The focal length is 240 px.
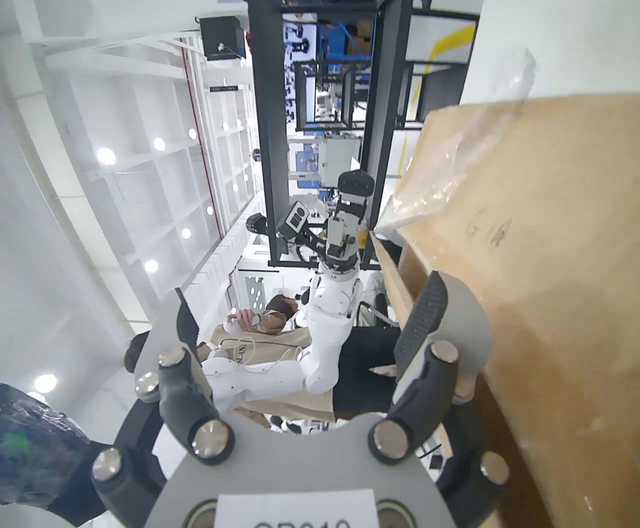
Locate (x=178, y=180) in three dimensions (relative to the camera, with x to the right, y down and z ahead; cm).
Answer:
(-277.7, -153.9, 475.0)

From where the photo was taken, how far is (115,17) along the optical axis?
2383 mm

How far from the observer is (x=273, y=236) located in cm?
78.5

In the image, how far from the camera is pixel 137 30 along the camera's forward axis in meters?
2.50

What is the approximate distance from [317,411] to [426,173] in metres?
0.77

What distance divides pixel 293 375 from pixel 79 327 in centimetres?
403.6

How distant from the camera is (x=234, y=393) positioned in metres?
0.54

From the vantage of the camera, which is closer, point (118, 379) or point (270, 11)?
point (270, 11)

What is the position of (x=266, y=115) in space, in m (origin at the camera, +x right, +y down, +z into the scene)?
(-0.130, -0.368, 0.615)

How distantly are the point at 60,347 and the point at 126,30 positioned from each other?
3921 mm

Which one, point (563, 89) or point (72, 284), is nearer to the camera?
point (563, 89)

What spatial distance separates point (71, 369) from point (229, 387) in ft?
13.26

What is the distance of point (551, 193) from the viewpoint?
0.11 meters

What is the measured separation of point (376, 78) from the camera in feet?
2.51

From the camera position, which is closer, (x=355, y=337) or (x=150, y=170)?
(x=355, y=337)

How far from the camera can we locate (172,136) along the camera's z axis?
4.57m

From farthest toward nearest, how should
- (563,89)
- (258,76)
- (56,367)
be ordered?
1. (56,367)
2. (258,76)
3. (563,89)

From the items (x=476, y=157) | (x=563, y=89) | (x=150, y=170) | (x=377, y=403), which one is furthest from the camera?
(x=150, y=170)

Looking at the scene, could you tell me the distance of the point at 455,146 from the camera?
0.19 m

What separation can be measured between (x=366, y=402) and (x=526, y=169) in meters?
0.81

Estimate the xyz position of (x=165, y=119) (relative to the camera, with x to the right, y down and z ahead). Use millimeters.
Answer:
(-2835, -2580, 4343)

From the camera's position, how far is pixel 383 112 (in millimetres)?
640

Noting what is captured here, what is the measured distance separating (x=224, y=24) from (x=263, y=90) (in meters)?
3.07
